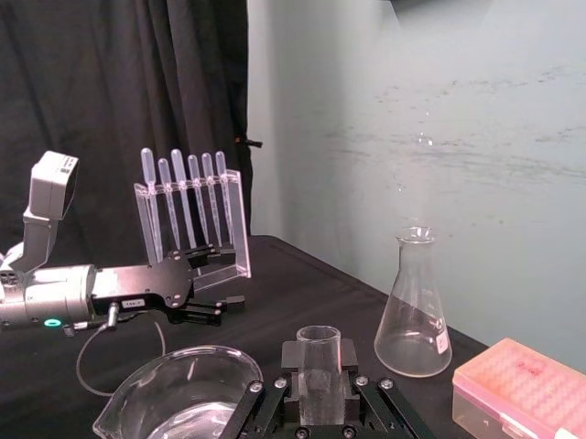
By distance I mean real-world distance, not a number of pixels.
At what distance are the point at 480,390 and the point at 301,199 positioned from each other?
97.5 cm

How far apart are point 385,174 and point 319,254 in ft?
1.43

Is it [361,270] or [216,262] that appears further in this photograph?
[361,270]

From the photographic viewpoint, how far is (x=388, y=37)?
0.78 m

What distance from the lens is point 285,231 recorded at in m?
1.39

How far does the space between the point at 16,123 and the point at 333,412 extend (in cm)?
117.9

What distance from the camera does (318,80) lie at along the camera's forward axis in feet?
3.33

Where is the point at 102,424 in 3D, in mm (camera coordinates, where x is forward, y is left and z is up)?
(203, 111, -114)

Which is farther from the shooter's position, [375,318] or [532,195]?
[532,195]

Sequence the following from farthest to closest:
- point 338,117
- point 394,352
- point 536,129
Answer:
1. point 338,117
2. point 536,129
3. point 394,352

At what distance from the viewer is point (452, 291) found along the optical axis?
78.6 centimetres

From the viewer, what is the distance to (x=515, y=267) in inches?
25.67

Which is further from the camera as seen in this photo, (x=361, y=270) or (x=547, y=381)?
(x=361, y=270)

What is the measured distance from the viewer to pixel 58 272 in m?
0.35

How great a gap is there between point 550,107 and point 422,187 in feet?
0.93

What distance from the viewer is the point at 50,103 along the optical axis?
990 mm

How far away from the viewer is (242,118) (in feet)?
3.84

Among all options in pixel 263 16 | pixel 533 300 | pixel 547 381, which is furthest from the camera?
pixel 263 16

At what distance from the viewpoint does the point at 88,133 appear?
1.04 m

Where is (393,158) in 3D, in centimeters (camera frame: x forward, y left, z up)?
(84.5, -22.6, 15.7)

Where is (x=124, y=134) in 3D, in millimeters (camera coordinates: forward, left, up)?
(1063, 512, 269)

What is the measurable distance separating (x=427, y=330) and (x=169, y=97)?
2.857 ft

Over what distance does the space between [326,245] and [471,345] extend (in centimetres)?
75.4
